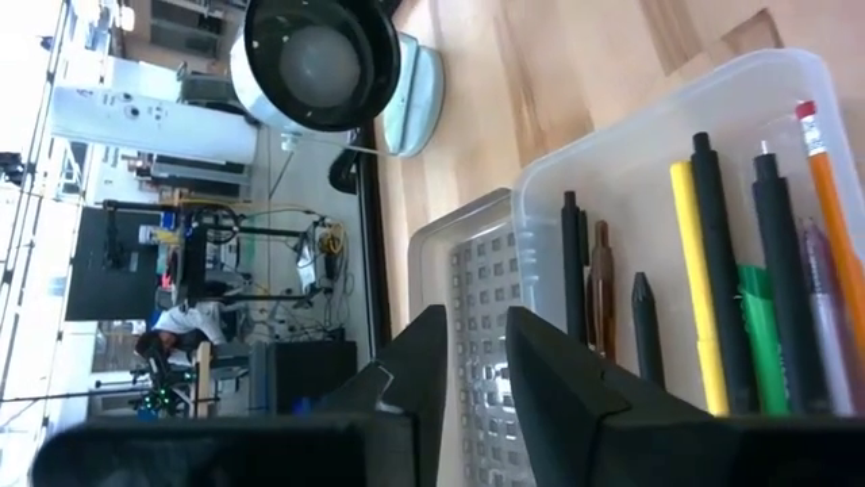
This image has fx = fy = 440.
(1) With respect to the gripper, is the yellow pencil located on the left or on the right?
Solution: right
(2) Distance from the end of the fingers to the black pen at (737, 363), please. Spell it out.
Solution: one hundred eighteen millimetres
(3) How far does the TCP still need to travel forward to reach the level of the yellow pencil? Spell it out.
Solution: ninety-two millimetres
